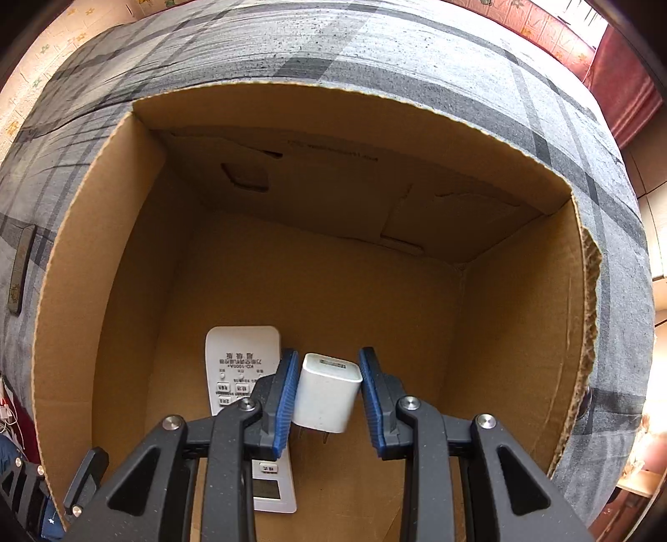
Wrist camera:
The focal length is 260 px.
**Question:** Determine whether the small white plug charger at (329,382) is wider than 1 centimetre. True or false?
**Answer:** true

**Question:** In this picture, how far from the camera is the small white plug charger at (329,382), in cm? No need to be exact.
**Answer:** 10

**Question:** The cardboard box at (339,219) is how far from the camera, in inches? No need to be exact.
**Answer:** 6

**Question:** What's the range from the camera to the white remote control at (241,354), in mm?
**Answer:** 137

